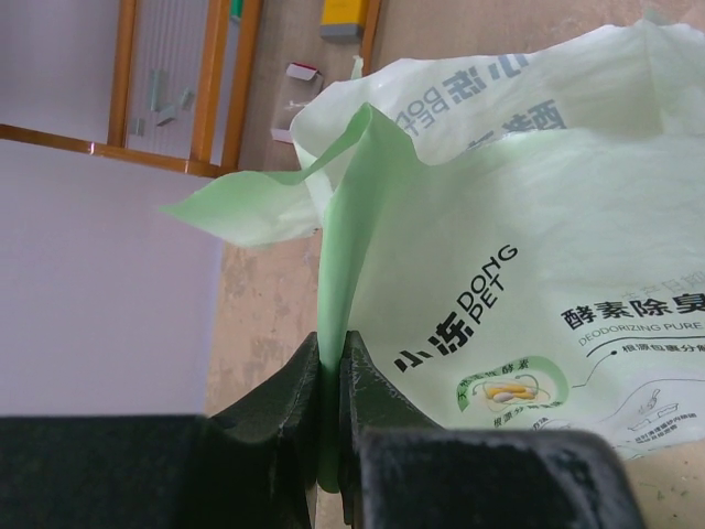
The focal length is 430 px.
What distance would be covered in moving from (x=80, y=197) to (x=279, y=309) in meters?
0.236

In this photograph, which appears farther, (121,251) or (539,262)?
(121,251)

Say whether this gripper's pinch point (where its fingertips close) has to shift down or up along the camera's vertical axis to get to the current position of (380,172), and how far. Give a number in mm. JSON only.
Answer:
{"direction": "up", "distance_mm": 51}

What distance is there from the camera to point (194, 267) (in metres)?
0.551

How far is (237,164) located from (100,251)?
0.179m

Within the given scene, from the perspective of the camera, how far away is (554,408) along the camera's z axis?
18.2cm

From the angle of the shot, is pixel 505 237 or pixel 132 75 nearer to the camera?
pixel 505 237

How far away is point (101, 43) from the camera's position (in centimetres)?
38.8

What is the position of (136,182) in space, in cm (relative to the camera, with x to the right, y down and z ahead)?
(-24.2, -9.4, 46.5)

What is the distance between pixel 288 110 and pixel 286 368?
41.4cm

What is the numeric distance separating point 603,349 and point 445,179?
9.6 centimetres

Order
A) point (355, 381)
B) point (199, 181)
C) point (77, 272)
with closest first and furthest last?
point (355, 381)
point (77, 272)
point (199, 181)

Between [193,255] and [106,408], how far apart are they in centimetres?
20.7

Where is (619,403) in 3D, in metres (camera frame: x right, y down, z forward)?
(0.110, 0.057, 0.178)

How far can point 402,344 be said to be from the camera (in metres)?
0.151

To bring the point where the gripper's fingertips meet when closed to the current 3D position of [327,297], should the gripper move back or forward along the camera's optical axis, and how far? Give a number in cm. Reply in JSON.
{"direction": "back", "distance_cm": 3.8}

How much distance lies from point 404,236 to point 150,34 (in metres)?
0.358

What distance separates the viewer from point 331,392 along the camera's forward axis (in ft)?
0.367

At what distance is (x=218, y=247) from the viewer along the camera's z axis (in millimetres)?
565

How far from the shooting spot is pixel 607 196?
0.462 ft

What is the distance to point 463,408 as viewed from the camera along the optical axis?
174 millimetres

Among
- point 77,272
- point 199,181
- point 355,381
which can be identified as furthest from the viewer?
point 199,181

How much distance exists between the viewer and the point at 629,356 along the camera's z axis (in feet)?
0.547

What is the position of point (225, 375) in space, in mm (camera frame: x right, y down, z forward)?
(-179, 144, 576)

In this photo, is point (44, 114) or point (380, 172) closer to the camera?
point (380, 172)

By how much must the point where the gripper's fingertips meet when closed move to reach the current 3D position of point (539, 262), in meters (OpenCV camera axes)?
(0.074, -0.027, 0.008)

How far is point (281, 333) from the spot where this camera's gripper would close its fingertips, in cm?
38.1
